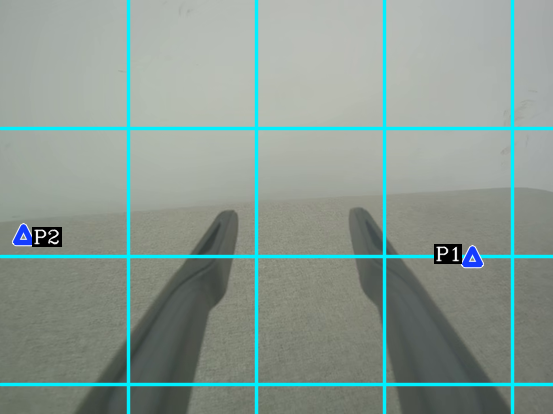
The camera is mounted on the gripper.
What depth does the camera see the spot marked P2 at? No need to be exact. The scene depth at the spot marked P2 is 0.36 meters.
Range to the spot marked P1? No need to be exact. The spot marked P1 is at a depth of 0.30 meters.
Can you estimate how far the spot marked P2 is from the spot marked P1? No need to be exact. The distance from the spot marked P1 to the spot marked P2 is 0.53 meters.
